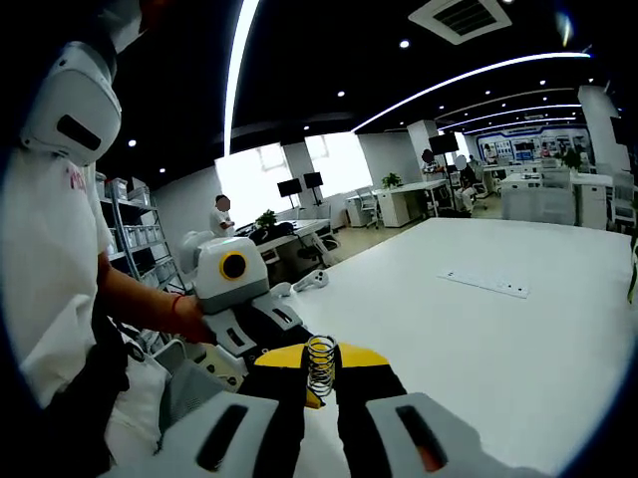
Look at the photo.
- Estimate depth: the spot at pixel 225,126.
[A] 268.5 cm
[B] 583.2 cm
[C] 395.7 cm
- A
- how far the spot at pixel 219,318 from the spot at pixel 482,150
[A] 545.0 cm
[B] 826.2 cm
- B
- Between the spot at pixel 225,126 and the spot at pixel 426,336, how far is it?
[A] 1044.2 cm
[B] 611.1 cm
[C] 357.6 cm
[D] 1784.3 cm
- C
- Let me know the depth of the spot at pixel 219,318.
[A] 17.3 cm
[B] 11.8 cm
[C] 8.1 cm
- A
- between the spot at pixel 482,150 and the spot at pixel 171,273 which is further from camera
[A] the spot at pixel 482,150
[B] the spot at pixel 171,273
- A
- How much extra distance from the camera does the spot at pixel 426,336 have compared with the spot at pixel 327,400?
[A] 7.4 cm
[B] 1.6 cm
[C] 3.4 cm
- A
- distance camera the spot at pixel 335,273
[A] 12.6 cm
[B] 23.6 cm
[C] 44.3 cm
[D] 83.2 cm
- D
